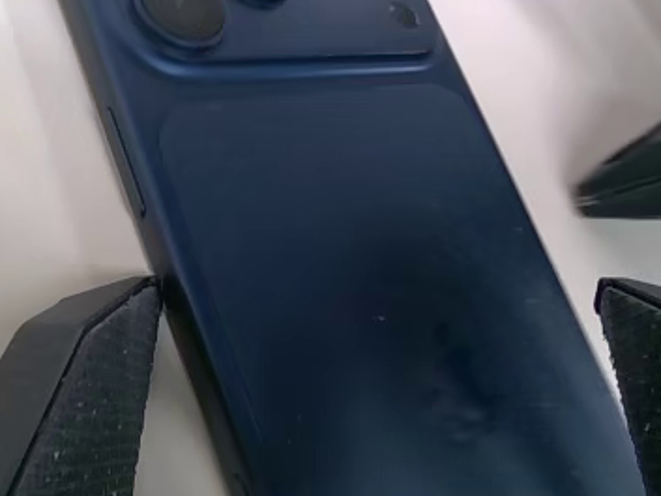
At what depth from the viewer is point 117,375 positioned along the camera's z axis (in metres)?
0.082

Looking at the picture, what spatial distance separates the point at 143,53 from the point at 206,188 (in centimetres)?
2.3

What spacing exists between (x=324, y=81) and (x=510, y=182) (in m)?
0.047

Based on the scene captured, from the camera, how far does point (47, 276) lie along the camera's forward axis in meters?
0.100

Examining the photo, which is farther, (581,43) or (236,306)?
(581,43)

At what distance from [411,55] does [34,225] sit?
0.272 feet

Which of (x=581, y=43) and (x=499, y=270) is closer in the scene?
(x=499, y=270)

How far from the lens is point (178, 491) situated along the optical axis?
3.81 inches

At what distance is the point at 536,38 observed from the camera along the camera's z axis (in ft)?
0.657

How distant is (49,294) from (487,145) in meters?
0.093

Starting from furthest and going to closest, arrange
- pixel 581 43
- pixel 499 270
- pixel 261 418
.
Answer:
pixel 581 43, pixel 499 270, pixel 261 418

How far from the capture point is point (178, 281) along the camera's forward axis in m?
0.101

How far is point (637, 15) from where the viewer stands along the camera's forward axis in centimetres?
24.2

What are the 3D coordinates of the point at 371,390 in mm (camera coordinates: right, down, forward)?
(6, 21, 109)

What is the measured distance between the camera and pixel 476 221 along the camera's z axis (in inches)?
5.55

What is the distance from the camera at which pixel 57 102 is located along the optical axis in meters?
0.112

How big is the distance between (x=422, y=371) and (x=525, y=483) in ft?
0.083

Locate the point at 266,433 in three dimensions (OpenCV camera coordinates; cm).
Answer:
(-0.8, 2.4, 9.7)

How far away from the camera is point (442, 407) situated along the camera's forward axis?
11.6 cm

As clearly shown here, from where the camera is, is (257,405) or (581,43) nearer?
(257,405)

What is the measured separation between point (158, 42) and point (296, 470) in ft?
0.220

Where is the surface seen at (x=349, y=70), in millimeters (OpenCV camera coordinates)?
(3, -33, 136)

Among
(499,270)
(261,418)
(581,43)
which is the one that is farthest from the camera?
(581,43)
